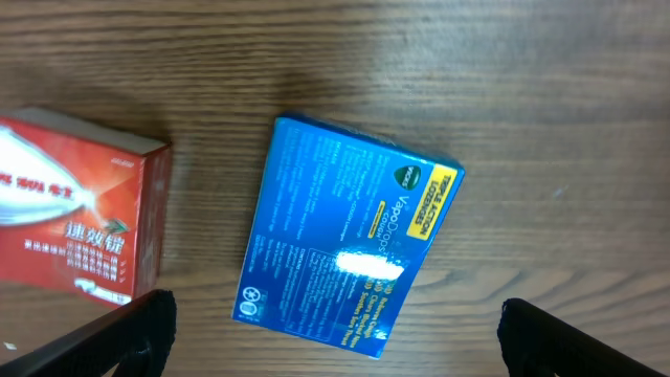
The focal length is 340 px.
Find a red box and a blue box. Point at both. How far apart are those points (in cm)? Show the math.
Red box: pixel (85, 172), depth ≈ 14.9 cm
Blue box: pixel (357, 197), depth ≈ 14.7 cm
Difference in the image plane ≈ 12.1 cm
Depth difference = 14.9 - 14.7 = 0.2 cm
Straight-line distance = √(difference in the image plane² + depth difference²) = √(12.1² + 0.2²) = 12.1 cm
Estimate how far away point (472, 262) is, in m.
0.187
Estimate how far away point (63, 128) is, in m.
0.151
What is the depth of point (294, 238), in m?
0.156
